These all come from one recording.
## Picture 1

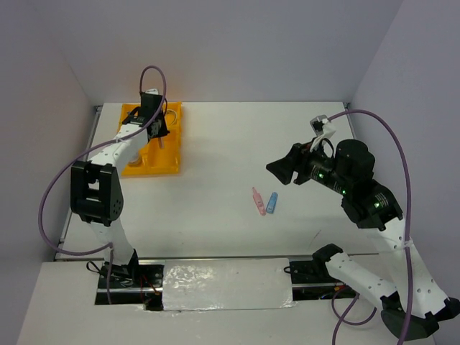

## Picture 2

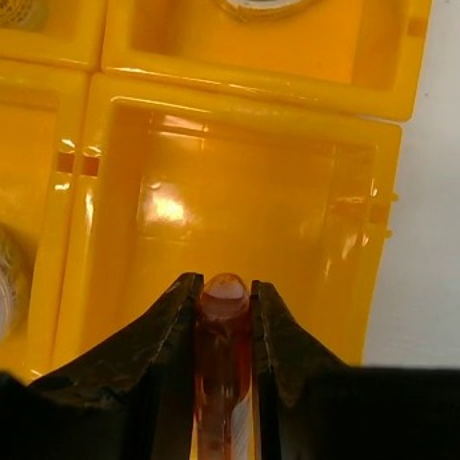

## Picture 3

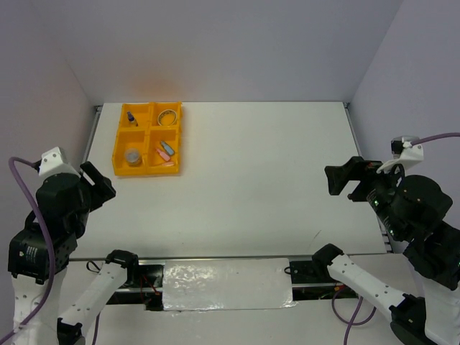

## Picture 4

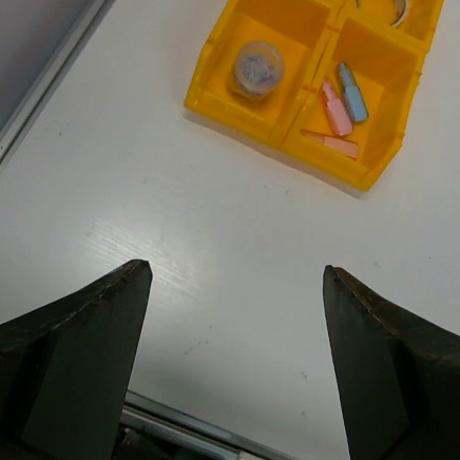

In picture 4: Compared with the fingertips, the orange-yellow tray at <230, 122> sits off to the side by 2 cm left.
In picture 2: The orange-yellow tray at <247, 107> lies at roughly 20 cm from the camera.
